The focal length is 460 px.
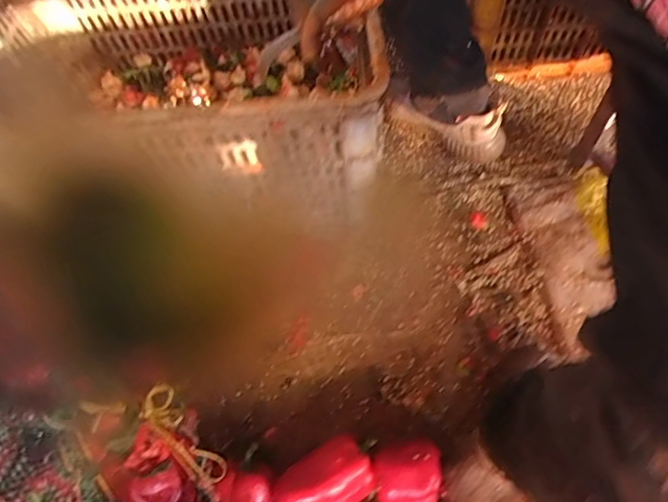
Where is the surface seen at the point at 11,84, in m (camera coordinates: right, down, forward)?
(-0.436, -0.227, 0.661)

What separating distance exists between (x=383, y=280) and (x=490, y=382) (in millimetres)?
216

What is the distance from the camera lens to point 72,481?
44.9 centimetres

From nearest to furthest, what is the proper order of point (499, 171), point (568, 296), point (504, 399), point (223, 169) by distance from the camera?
point (504, 399)
point (223, 169)
point (568, 296)
point (499, 171)

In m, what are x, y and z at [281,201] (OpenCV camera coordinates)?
(-0.072, -0.070, 0.660)

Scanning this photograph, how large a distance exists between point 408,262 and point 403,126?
26.3 cm

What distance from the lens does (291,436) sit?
0.633 metres

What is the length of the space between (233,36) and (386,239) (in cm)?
44.1

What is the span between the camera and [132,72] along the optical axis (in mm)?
856

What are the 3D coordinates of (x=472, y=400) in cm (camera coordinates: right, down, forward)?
(19.1, 20.5, 62.9)

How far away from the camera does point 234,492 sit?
1.782 feet

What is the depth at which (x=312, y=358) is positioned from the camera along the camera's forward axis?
68.6cm

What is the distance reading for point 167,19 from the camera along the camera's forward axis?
0.808 metres

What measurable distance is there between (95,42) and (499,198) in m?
0.723

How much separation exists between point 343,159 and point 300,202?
116 mm

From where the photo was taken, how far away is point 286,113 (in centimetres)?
49.5

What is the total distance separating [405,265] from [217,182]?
311 mm

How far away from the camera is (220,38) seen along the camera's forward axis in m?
0.841

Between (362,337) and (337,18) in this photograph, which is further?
(362,337)

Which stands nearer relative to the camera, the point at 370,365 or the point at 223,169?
the point at 223,169

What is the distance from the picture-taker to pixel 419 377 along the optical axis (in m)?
0.655

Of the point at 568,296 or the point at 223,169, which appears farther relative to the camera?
the point at 568,296

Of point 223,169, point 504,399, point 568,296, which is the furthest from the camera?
point 568,296
